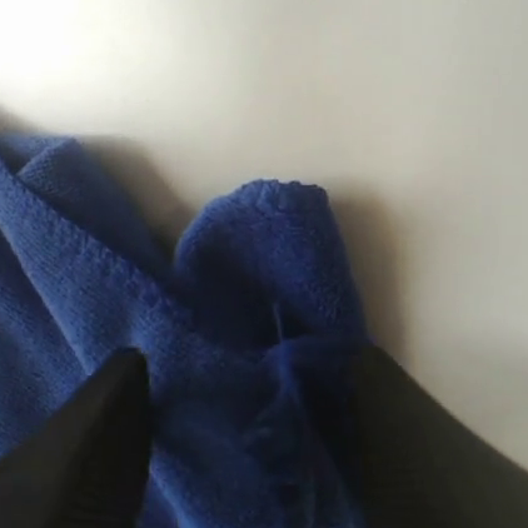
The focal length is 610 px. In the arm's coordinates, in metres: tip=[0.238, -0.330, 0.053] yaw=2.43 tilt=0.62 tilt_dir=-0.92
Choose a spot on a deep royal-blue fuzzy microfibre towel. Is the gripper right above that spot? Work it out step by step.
Deep royal-blue fuzzy microfibre towel: at (0, 267)
Where the gripper would land: (247, 391)
Gap right in the picture ≈ -0.071 m
Gap up in the picture ≈ 0.013 m
Picture right, in the arm's axes = (cos(yaw), sin(yaw)) = (cos(2.43), sin(2.43)) = (-0.757, 0.653)
Picture up, in the arm's axes = (-sin(yaw), cos(yaw)) = (-0.653, -0.757)
Move = gap right · picture right + gap up · picture up = -0.071 · (-0.757, 0.653) + 0.013 · (-0.653, -0.757) = (0.045, -0.056) m
New position = tip + move = (0.238, -0.330) + (0.045, -0.056) = (0.283, -0.386) m
Length of the move = √(0.045² + (-0.056)²) = 0.072 m
Lined up (within 0.02 m)? 0.072 ≥ 0.02, so no
